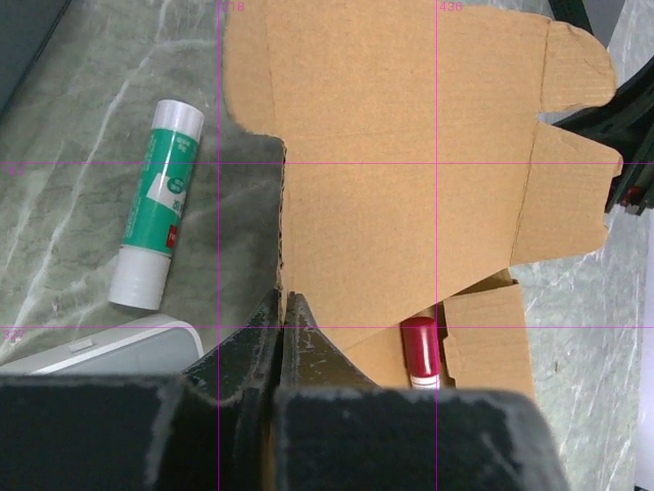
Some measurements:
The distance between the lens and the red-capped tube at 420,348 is 27.6 cm.
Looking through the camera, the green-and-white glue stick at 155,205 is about 16.5 cm away.
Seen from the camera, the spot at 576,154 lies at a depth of 24.7 cm.
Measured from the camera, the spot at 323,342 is 9.9 cm away.
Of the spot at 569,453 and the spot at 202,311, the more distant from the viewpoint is the spot at 569,453.
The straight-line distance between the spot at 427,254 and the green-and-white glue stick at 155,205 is 12.3 cm.
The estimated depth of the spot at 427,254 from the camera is 21.1 cm.
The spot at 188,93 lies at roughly 19.2 cm from the camera.
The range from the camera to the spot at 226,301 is 20.6 cm.
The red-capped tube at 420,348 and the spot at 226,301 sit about 13.2 cm from each other.
